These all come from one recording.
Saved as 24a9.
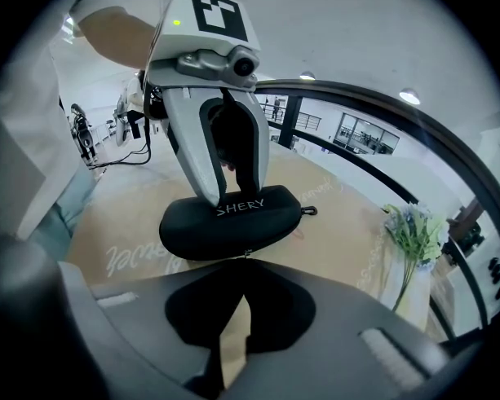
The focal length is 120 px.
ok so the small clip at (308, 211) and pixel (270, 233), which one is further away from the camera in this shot the small clip at (308, 211)
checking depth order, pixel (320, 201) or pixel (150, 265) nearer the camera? pixel (150, 265)
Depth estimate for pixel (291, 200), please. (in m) 0.131 m
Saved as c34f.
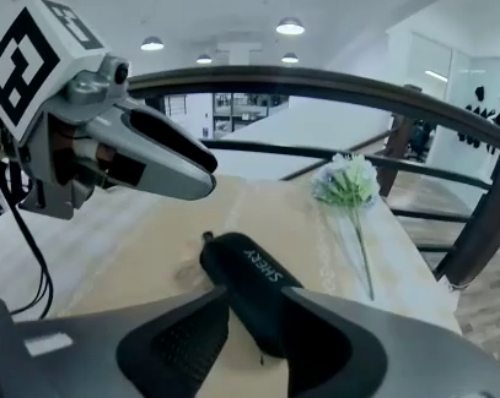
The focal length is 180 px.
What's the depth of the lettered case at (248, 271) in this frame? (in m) 0.178 m
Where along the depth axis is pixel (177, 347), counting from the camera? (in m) 0.065 m
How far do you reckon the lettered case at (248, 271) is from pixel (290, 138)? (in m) 2.029 m
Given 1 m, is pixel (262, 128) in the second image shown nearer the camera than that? no
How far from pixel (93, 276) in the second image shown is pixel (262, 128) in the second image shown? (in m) 2.055 m
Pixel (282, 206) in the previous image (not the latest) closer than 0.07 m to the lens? no
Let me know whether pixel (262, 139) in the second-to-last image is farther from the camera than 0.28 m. no
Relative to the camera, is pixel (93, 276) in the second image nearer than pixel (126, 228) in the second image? yes
